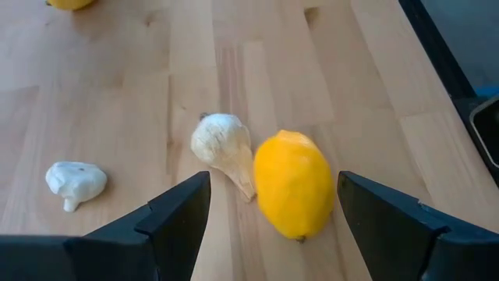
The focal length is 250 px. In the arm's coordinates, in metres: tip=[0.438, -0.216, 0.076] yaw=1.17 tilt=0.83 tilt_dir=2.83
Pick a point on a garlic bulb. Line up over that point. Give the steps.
Garlic bulb: pixel (221, 140)
Spot straight below the gripper: (275, 206)
Error right in the picture ≈ -0.034 m
Error up in the picture ≈ 0.044 m
Picture right, in the arm's axes = (cos(yaw), sin(yaw)) = (cos(1.17), sin(1.17)) = (0.390, 0.921)
Picture up, in the arm's axes = (-sin(yaw), cos(yaw)) = (-0.921, 0.390)
Move = error right × picture right + error up × picture up = -0.034 × (0.390, 0.921) + 0.044 × (-0.921, 0.390) = (-0.054, -0.014) m
Goal = tip + move = (0.438, -0.216) + (-0.054, -0.014) = (0.384, -0.230) m
Distance to move = √((-0.054)² + (-0.014)²) = 0.056 m
Lined up before the move (within 0.02 m)? 0.056 ≥ 0.02, so no
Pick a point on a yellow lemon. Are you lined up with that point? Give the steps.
Yellow lemon: pixel (293, 179)
Spot straight below the gripper: (275, 206)
Error right in the picture ≈ 0.010 m
Error up in the picture ≈ 0.013 m
Picture right, in the arm's axes = (cos(yaw), sin(yaw)) = (cos(1.17), sin(1.17)) = (0.390, 0.921)
Picture up, in the arm's axes = (-sin(yaw), cos(yaw)) = (-0.921, 0.390)
Move = error right × picture right + error up × picture up = 0.010 × (0.390, 0.921) + 0.013 × (-0.921, 0.390) = (-0.008, 0.014) m
Goal = tip + move = (0.438, -0.216) + (-0.008, 0.014) = (0.430, -0.202) m
Distance to move = √((-0.008)² + 0.014²) = 0.016 m
Lined up (within 0.02 m)? 0.016 < 0.02, so yes
